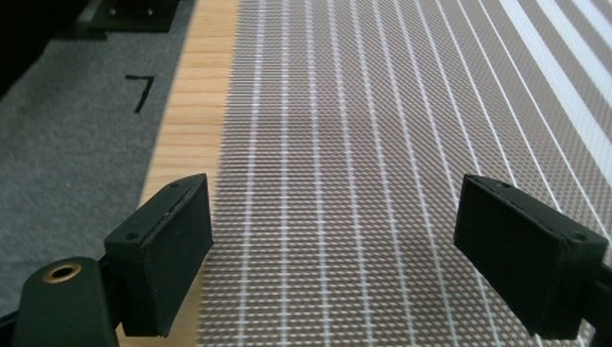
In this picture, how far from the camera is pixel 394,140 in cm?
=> Estimated at 13.0 cm.
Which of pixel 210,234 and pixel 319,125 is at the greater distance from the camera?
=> Pixel 319,125 is farther.
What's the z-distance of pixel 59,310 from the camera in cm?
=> I'd say 5.0 cm.
